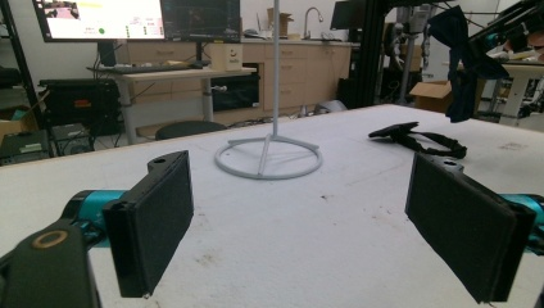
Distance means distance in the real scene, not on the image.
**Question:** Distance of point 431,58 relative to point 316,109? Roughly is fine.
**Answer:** Just about 222 cm.

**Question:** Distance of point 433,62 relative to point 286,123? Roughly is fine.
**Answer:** Just about 414 cm.

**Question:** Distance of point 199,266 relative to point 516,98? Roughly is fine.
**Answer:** Just about 218 cm.

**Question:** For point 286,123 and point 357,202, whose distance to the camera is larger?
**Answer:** Point 286,123 is more distant.

